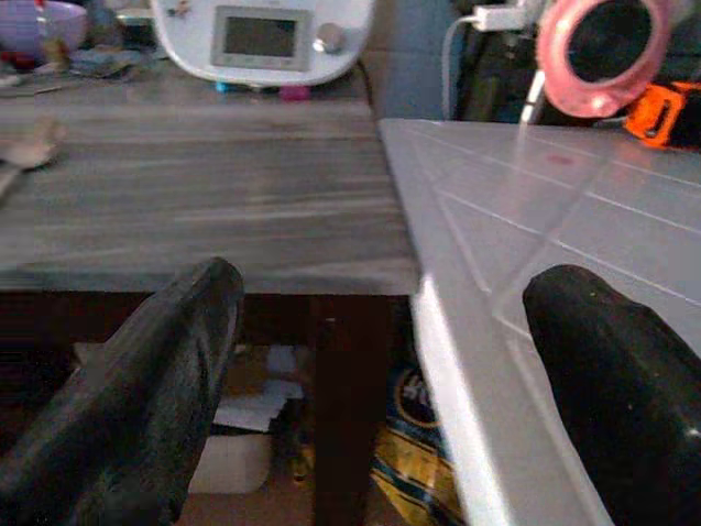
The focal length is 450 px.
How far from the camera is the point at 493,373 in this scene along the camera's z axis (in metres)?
0.195

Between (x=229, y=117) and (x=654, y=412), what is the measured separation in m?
0.489

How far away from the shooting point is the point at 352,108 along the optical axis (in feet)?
1.737

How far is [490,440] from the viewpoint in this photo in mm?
167

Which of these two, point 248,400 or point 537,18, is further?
point 248,400

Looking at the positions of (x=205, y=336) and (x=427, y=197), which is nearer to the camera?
(x=205, y=336)

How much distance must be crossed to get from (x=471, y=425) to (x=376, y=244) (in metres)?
0.135

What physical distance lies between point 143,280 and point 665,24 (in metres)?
0.534

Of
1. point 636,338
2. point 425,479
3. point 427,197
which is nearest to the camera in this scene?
point 636,338

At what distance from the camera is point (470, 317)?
0.227 m

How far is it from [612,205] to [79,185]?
16.07 inches

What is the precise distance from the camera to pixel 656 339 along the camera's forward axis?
0.069 meters

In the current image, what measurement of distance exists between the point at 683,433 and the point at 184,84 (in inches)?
25.17

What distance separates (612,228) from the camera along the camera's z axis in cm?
31.6

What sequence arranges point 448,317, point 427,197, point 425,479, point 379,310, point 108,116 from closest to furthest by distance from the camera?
1. point 448,317
2. point 379,310
3. point 427,197
4. point 108,116
5. point 425,479

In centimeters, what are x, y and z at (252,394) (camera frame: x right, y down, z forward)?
(-16.0, 21.3, 72.7)

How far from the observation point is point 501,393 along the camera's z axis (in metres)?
0.186

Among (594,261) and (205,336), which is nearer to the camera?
(205,336)

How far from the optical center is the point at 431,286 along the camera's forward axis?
249 millimetres

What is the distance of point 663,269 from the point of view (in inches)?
10.76

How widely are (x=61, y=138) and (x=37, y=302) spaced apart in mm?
214

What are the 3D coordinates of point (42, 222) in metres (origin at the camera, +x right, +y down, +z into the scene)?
(-0.198, -0.026, 0.285)

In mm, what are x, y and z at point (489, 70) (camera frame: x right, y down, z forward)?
(212, -295, 680)
